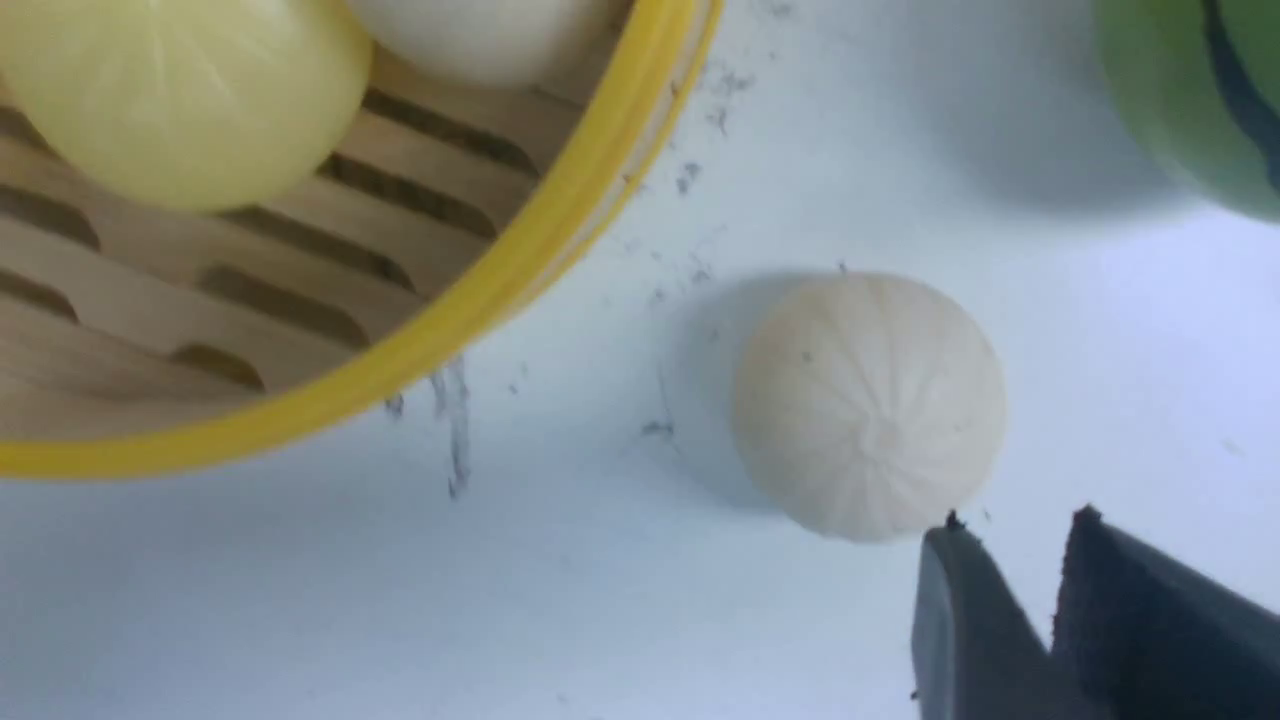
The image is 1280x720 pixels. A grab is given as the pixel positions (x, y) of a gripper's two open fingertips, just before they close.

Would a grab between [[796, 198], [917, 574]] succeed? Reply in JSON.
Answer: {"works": true}

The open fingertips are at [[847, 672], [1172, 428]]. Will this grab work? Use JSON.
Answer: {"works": false, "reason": "misses"}

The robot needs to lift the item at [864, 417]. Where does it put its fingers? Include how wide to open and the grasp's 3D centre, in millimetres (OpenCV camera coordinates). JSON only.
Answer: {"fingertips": [[712, 493], [1006, 284]], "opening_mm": 74, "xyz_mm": [41, 3, 190]}

